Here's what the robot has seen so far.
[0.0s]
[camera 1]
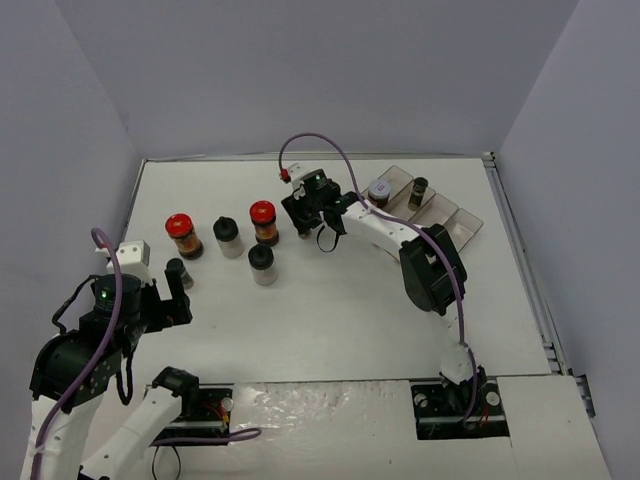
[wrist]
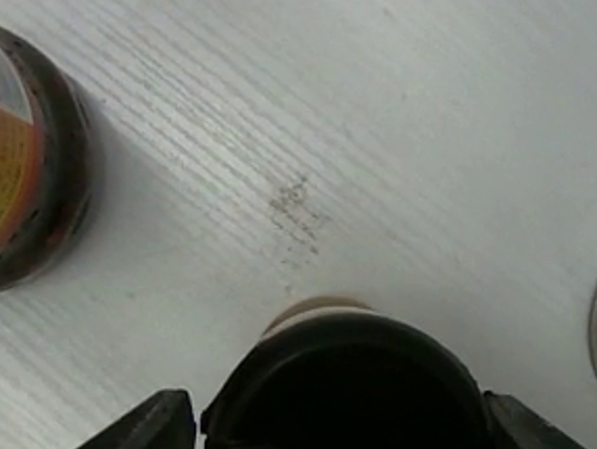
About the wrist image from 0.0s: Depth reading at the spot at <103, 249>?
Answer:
Approximately 21.6 cm
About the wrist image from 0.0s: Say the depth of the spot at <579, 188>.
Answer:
Approximately 21.6 cm
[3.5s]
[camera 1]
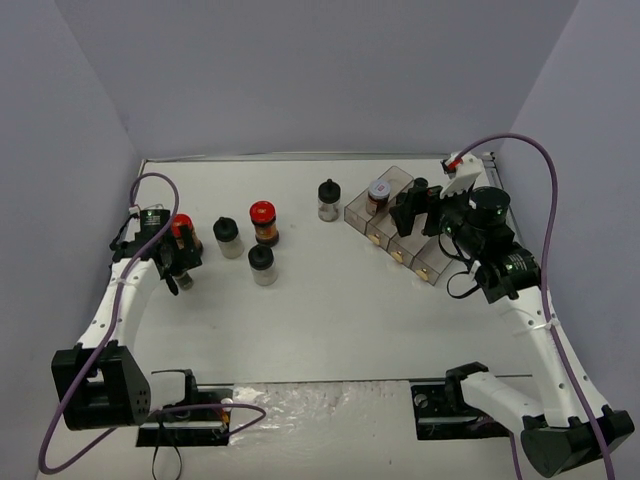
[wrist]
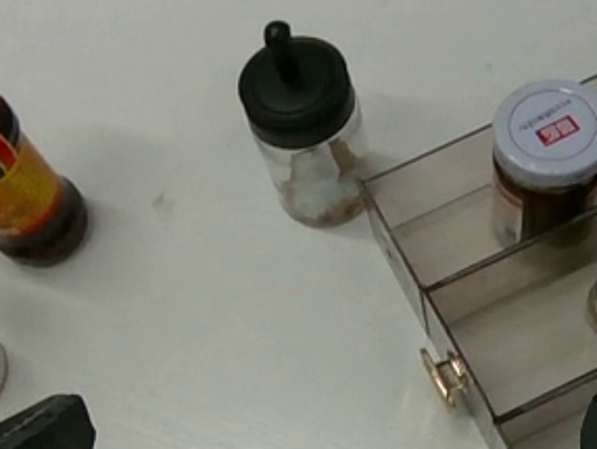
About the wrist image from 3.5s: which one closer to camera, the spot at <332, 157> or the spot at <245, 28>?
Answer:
The spot at <332, 157>
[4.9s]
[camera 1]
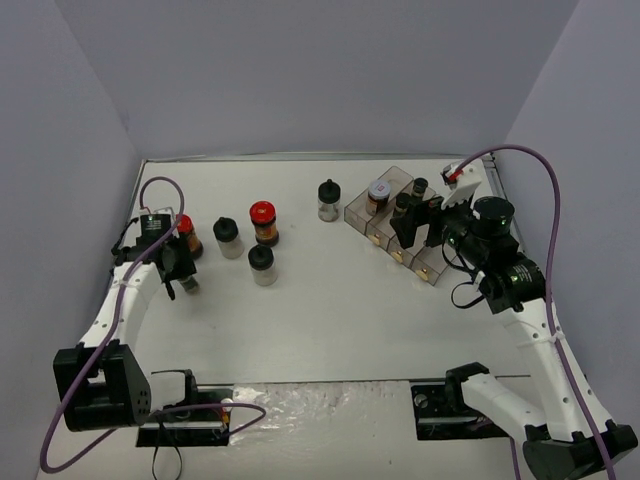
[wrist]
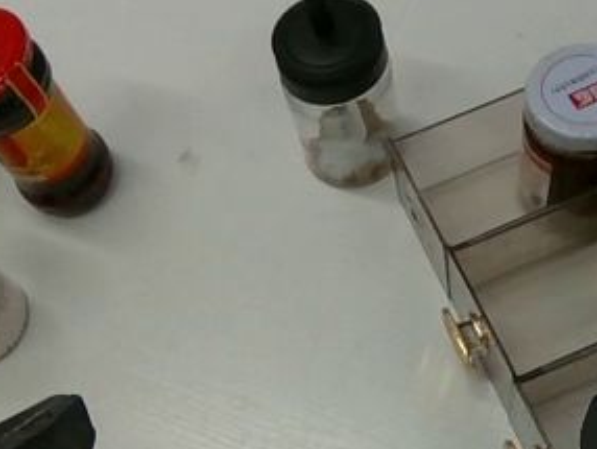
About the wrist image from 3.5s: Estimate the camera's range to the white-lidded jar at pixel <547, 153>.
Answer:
Approximately 41.3 cm
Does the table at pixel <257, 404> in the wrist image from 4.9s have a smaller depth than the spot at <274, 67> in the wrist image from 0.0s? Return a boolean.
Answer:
False
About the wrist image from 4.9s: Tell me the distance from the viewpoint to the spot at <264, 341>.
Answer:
Approximately 49.2 cm
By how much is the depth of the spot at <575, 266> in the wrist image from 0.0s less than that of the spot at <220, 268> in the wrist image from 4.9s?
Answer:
30.8 cm
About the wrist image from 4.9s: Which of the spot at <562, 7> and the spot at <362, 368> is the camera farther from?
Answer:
The spot at <562, 7>
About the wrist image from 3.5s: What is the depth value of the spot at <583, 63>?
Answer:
Approximately 55.7 cm
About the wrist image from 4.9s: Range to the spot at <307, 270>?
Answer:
Approximately 51.0 cm
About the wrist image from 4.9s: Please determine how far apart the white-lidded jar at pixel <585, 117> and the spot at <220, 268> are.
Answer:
Approximately 23.7 cm
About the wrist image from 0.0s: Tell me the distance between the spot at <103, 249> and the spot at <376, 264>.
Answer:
Approximately 7.1 cm
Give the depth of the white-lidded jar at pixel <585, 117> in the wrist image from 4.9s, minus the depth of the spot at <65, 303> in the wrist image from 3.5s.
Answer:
-12.9 cm
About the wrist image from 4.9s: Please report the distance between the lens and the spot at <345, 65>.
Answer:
Approximately 44.7 cm
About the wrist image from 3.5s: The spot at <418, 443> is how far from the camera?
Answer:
Approximately 44.9 cm
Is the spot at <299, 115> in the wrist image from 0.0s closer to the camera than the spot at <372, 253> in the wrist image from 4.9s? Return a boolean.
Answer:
True
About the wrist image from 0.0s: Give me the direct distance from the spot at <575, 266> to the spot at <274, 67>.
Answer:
Approximately 9.5 cm
